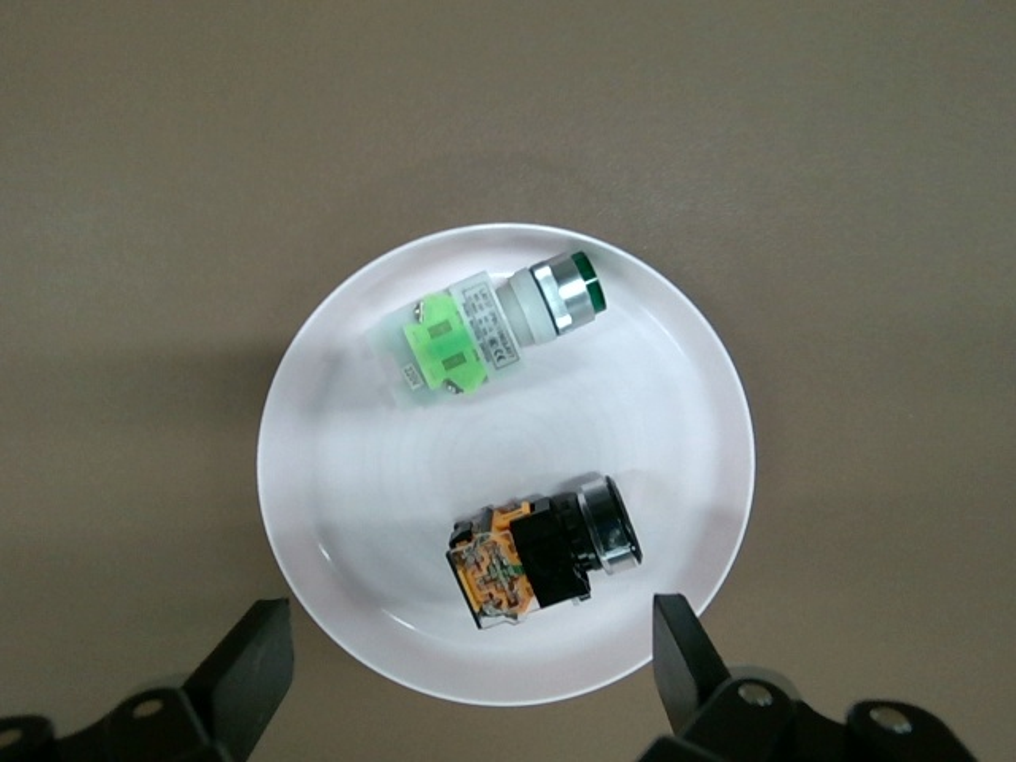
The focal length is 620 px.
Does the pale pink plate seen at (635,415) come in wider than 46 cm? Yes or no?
No.

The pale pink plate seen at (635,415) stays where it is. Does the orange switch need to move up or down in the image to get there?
Up.

